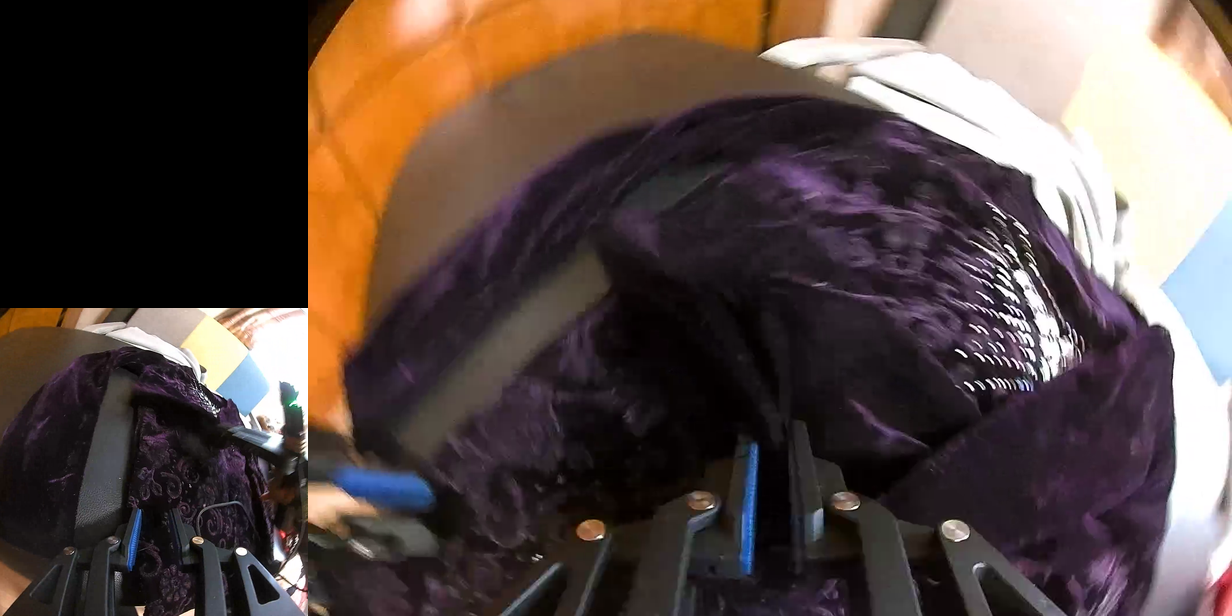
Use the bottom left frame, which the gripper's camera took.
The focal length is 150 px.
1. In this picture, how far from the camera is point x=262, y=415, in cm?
130.1cm
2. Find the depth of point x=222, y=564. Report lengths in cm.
6.1cm
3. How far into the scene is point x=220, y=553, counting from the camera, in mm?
67mm
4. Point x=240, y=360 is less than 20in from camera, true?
no
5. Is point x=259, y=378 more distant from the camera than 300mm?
yes
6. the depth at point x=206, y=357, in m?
0.748m
